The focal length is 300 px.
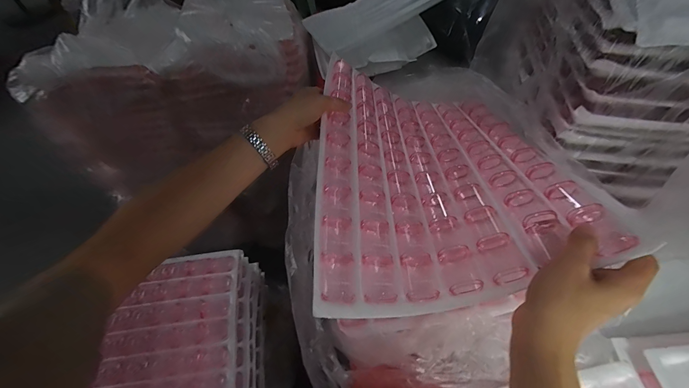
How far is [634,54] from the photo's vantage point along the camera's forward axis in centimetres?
29.9

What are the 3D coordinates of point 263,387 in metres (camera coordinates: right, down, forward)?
(-0.166, 0.399, 0.621)

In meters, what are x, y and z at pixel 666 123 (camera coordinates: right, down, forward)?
(0.355, -0.077, 0.333)

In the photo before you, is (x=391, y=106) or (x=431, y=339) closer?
(x=431, y=339)

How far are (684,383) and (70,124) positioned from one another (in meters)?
1.272

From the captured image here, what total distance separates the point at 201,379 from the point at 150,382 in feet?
0.288

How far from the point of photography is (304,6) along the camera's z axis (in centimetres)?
205.3

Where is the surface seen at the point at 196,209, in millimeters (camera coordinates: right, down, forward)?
(-161, 17, 326)

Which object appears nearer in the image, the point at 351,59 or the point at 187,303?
the point at 187,303

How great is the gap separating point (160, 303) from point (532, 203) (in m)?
0.629

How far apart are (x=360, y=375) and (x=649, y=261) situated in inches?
12.22

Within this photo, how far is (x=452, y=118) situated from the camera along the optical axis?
50.4 cm

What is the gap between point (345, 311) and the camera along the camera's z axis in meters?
0.278

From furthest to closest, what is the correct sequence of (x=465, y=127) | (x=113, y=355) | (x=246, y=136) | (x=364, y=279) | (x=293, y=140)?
(x=113, y=355) > (x=465, y=127) > (x=293, y=140) > (x=246, y=136) > (x=364, y=279)

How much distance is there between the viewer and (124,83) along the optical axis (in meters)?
0.685

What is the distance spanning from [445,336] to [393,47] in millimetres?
712

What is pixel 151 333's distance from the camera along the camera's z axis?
54.1cm

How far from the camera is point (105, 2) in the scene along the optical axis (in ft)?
2.686

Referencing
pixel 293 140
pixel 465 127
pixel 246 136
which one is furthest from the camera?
pixel 465 127

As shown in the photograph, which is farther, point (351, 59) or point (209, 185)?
point (351, 59)

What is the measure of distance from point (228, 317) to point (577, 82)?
2.065 feet

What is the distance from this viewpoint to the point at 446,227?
34.0cm

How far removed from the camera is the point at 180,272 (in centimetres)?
59.9
